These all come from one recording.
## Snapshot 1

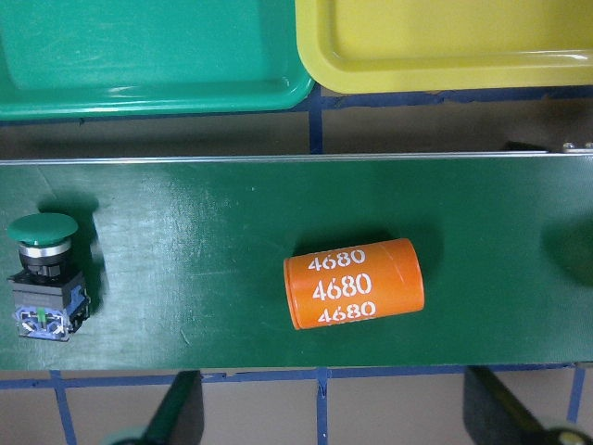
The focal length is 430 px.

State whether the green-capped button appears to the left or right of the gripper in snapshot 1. left
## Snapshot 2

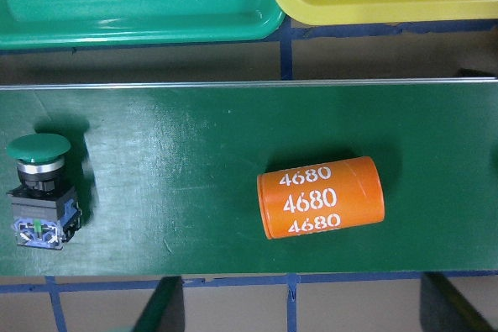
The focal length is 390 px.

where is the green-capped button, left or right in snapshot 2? left
